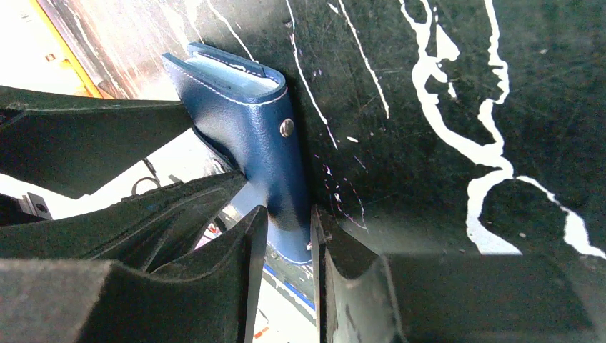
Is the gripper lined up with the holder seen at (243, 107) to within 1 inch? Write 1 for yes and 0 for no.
0

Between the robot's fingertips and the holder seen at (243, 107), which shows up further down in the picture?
the robot's fingertips

